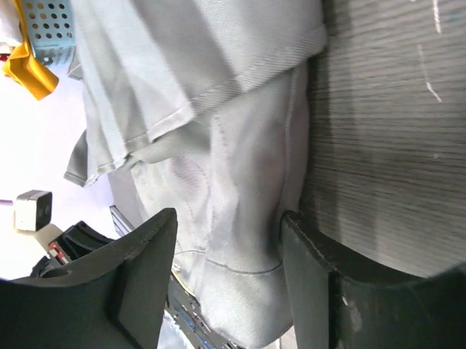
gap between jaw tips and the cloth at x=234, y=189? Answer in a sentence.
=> It's 1.6 centimetres.
